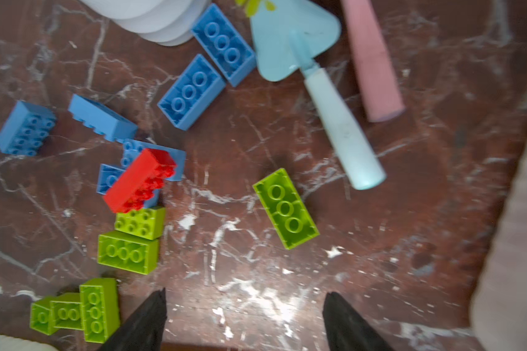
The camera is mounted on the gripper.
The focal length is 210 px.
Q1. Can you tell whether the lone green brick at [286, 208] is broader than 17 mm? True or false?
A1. true

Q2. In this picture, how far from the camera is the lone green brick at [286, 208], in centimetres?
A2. 19.4 cm

